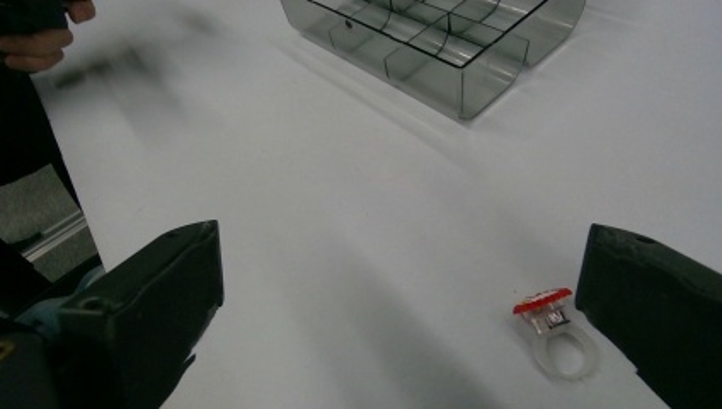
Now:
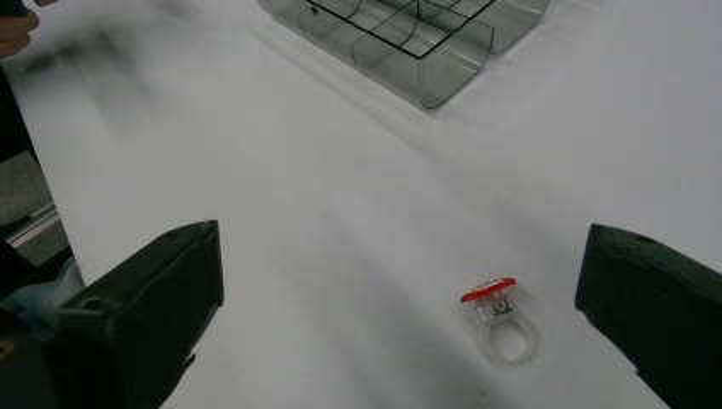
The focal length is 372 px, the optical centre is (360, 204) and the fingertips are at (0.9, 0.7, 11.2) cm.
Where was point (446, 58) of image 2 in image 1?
[482, 70]
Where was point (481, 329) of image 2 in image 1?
[535, 342]
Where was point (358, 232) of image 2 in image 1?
[396, 243]
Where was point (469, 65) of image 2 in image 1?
[502, 77]
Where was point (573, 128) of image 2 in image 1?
[612, 139]
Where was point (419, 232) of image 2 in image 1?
[462, 242]
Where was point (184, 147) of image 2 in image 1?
[214, 159]
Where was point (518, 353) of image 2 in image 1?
[576, 369]
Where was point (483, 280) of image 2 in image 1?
[533, 291]
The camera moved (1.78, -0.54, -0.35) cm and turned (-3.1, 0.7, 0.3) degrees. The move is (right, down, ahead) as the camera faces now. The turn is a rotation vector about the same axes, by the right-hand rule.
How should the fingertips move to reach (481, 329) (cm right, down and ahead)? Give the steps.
In image 1: (535, 342)
Lens distortion: small
Without the rotation = (535, 342) rotated by (3.1, -0.7, -0.3) degrees = (527, 318)
Parallax in x = 527 - 481 = 46 px
Pixels from centre = 527 - 360 = 167 px
Depth = (focal length * move right - pixels from centre * move ahead) / parallax = (372 * 1.78 - 167 * (-0.35)) / 46 = (662.16 - (-58.45)) / 46 = 720.61 / 46 = 15.7 cm
Right of the camera = (x - centre x) * depth / focal length = (481 - 360) * 15.7 / 372 = 5.1 cm
Down from the camera = (y - centre y) * depth / focal length = (329 - 204) * 15.7 / 372 = 5.3 cm
Offset = (right, down, depth) - fingertips = (5.1, 5.3, 15.7) - (0.9, 0.7, 11.2) = (4.2, 4.6, 4.5) cm
Would closing now pinch that exact spot? no
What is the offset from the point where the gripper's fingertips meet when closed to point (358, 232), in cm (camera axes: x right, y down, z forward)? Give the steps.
In image 1: (396, 243)
Lens distortion: small
Without the rotation = (396, 243) rotated by (3.1, -0.7, -0.3) degrees = (391, 223)
Parallax in x = 391 - 358 = 33 px
Pixels from centre = 391 - 360 = 31 px
Depth = (focal length * move right - pixels from centre * move ahead) / parallax = (372 * 1.78 - 31 * (-0.35)) / 33 = (662.16 - (-10.85)) / 33 = 673.01 / 33 = 20.4 cm
Right of the camera = (x - centre x) * depth / focal length = (358 - 360) * 20.4 / 372 = -0.1 cm
Down from the camera = (y - centre y) * depth / focal length = (232 - 204) * 20.4 / 372 = 1.5 cm
Offset = (right, down, depth) - fingertips = (-0.1, 1.5, 20.4) - (0.9, 0.7, 11.2) = (-1.0, 0.8, 9.2) cm
Would closing now pinch that exact spot? no
